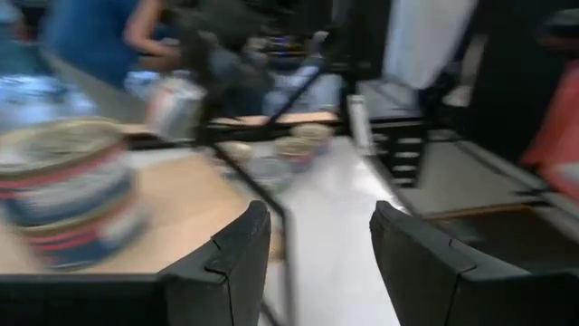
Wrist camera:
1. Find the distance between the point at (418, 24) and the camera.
321.8 centimetres
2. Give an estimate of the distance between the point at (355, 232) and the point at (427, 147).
48.8 centimetres
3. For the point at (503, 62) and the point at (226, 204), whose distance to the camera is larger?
the point at (503, 62)
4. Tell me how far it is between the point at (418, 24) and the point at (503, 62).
119.9 centimetres
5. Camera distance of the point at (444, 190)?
221.0 centimetres
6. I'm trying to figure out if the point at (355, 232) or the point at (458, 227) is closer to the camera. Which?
the point at (458, 227)
